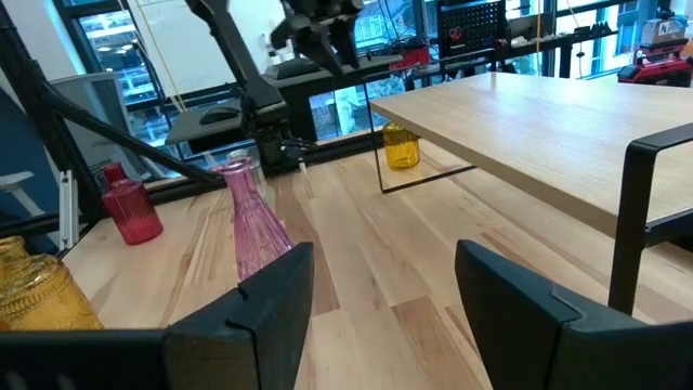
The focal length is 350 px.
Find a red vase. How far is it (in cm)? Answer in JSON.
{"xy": [126, 198], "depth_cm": 53.1}
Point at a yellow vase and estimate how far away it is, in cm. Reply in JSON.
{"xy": [401, 140], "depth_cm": 61.4}
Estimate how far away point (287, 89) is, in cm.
107.5
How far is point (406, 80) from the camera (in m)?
2.501
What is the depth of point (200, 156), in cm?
102.1
